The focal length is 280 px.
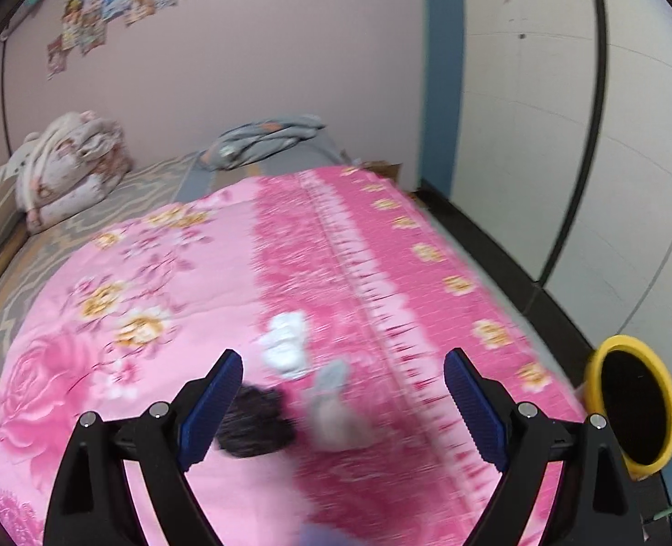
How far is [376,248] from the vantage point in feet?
1.442

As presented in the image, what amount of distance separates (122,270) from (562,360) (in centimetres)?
137.4

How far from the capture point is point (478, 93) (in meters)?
0.957

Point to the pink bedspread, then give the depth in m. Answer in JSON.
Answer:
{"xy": [389, 261], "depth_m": 0.409}

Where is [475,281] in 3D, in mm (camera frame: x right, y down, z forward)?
(212, 12, 390)

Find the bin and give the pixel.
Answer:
[594, 380]

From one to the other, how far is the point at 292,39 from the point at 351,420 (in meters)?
1.640

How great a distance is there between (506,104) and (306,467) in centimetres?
127.1

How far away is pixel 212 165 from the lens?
95.9cm

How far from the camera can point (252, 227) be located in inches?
19.92

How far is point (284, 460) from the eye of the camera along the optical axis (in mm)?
201

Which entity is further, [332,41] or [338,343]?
[332,41]

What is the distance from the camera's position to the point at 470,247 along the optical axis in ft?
4.428

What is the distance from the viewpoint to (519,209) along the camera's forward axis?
941 millimetres

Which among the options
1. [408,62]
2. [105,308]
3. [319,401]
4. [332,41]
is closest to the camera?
[319,401]

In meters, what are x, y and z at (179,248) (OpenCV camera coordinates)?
(-0.291, -0.045, 0.465)

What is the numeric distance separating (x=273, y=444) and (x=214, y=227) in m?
0.444

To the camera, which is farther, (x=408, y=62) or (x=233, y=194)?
(x=408, y=62)

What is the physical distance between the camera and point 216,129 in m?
1.331

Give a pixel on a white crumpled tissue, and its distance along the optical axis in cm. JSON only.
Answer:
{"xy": [286, 343], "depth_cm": 26.8}
